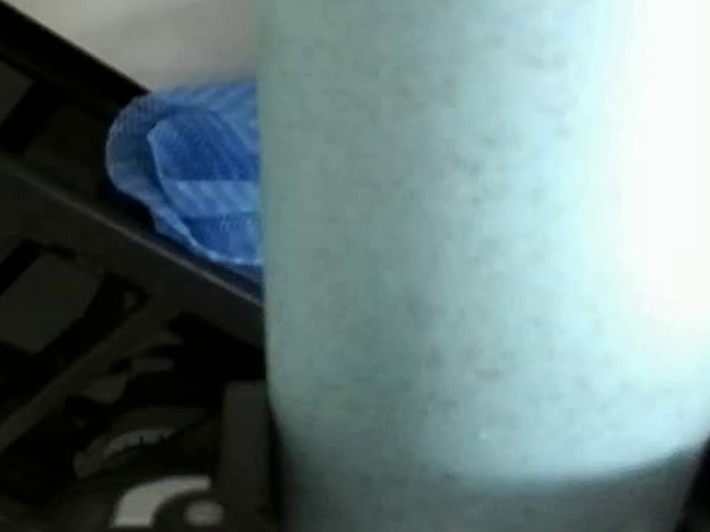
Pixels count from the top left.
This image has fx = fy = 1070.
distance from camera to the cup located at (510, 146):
0.101 m
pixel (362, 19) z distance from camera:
0.100 m
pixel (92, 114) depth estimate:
0.287 m
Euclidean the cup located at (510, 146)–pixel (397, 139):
0.011 m
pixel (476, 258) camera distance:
0.108 m
